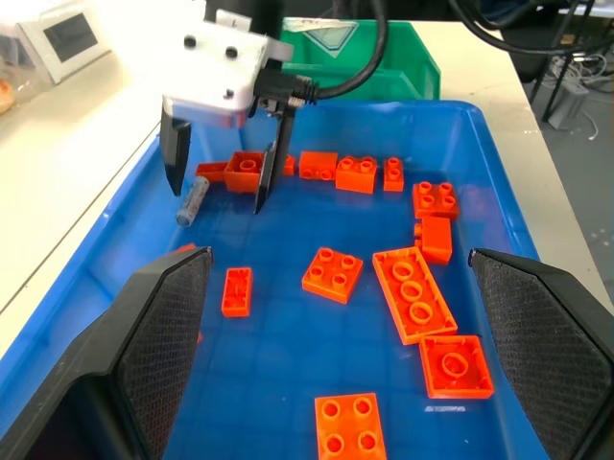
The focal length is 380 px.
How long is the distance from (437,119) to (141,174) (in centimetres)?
21.6

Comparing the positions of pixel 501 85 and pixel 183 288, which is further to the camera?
pixel 501 85

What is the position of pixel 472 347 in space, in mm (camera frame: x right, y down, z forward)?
(86, 61, 196)

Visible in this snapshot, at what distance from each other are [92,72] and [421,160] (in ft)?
1.609

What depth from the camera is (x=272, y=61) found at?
0.674 feet

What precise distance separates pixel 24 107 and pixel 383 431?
55.3 centimetres

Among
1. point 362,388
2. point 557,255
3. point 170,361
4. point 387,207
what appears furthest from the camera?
point 387,207

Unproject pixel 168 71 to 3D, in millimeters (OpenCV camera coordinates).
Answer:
(-61, -70, 165)

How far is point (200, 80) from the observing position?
166 mm

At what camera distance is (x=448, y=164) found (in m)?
0.301

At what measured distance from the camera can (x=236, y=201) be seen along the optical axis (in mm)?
301

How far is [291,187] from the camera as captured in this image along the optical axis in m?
0.307

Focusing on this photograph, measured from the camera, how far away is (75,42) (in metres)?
0.510

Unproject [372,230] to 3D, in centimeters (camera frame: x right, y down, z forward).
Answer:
(4.7, -0.1, 27.1)

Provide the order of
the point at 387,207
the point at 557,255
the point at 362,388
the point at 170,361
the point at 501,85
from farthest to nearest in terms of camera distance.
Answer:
the point at 501,85
the point at 387,207
the point at 557,255
the point at 362,388
the point at 170,361

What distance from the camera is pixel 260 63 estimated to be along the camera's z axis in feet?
0.570

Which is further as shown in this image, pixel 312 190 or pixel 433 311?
pixel 312 190

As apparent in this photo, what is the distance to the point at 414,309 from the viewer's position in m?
0.214

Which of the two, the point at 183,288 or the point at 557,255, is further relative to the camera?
the point at 557,255

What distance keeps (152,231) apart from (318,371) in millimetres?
142

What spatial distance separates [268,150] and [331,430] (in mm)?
176

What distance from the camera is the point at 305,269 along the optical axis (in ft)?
0.823

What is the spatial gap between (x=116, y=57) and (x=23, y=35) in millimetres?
145
